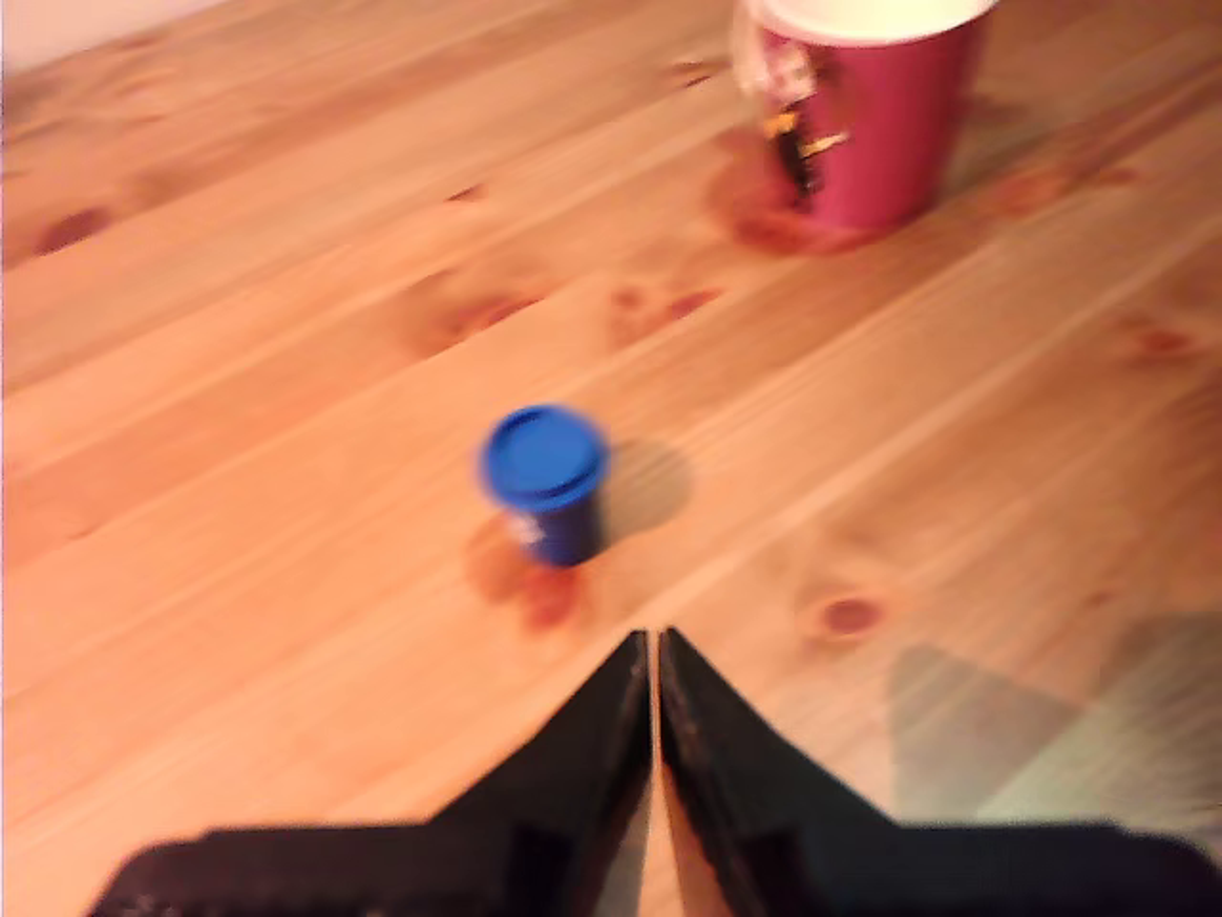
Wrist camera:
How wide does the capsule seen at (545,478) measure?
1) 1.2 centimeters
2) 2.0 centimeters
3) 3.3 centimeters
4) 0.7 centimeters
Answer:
3
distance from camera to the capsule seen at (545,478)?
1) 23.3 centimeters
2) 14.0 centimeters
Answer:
1
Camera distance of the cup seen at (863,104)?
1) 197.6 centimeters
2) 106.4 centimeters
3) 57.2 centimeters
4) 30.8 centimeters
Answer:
4
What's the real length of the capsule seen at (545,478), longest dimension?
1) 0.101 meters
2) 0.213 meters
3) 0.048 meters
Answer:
3
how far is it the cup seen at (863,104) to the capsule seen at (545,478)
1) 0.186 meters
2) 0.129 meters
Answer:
1
